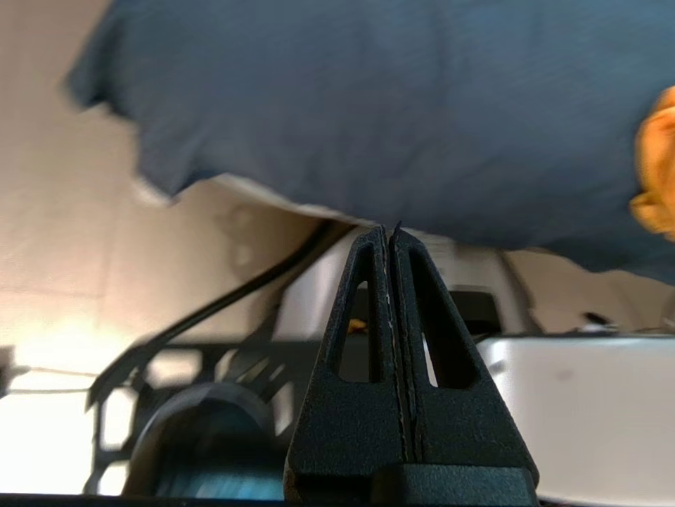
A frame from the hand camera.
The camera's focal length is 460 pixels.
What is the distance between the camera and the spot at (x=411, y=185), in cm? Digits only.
50.5

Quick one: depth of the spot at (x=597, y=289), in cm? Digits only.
119.3

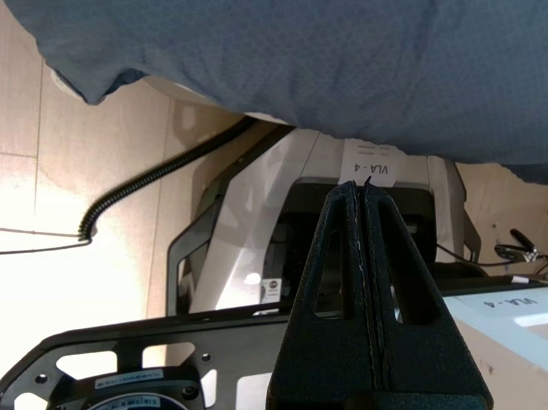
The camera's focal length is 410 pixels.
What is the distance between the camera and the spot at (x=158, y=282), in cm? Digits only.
91.8

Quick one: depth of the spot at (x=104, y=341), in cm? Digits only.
29.8

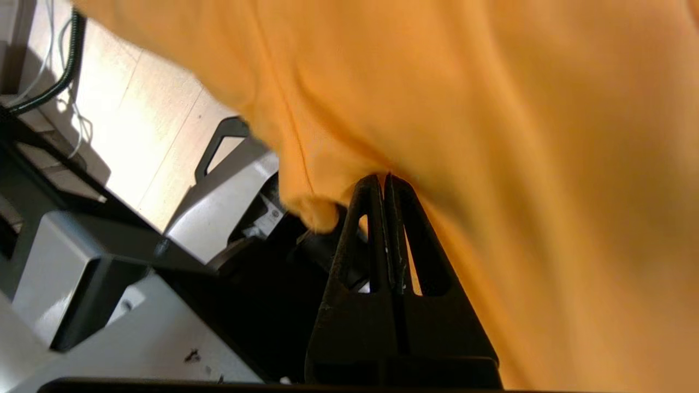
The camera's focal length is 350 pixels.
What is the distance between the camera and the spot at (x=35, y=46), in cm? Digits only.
113.9

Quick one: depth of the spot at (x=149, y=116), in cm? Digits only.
105.6

